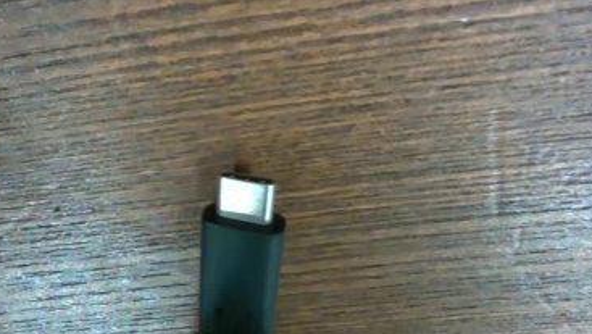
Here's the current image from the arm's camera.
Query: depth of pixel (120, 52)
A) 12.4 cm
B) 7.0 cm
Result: B) 7.0 cm
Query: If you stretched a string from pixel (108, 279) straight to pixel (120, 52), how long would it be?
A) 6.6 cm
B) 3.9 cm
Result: B) 3.9 cm
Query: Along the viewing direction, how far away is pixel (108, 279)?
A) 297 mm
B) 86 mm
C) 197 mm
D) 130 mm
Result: B) 86 mm
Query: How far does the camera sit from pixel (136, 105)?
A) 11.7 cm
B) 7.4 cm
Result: B) 7.4 cm
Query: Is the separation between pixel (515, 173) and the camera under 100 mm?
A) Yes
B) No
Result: A) Yes
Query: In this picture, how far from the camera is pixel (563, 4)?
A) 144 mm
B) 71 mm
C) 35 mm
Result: B) 71 mm
